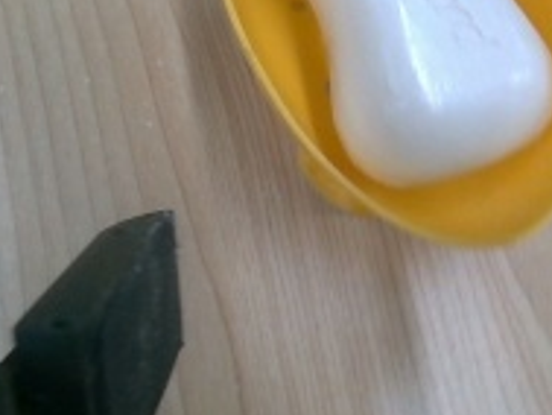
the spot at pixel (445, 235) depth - 127 millimeters
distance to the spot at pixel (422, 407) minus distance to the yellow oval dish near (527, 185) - 40 millimeters
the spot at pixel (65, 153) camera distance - 183 millimeters
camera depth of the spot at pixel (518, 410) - 169 millimeters
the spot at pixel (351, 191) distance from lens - 133 millimeters
